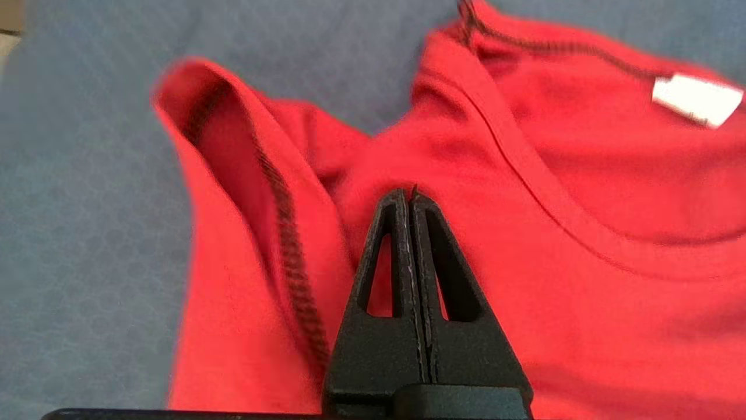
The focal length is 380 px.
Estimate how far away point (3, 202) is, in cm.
14.6
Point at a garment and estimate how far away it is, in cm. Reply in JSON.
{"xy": [584, 185], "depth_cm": 15.7}
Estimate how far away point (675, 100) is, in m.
0.161
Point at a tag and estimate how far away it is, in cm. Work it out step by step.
Position in the image: (703, 100)
Opposite edges: (691, 119), (701, 78)
Size in pixels = √((701 − 691)² + (119 − 78)²) = 42 px
Real size ≈ 1.7 cm
Distance from the camera = focal length × real size ÷ size in pixels = 380 × 1.7 ÷ 42 = 15.4 cm
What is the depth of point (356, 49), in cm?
16.3
